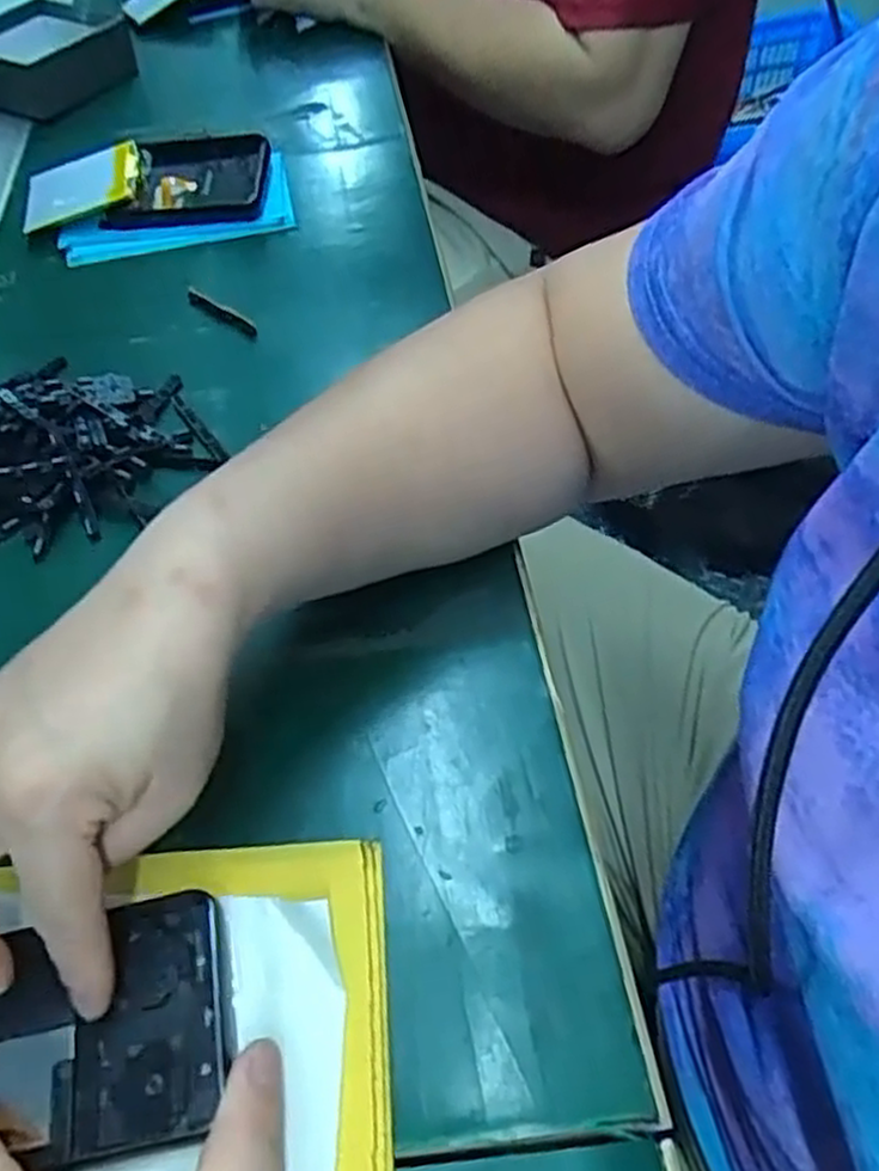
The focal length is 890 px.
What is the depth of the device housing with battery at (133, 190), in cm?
60.6
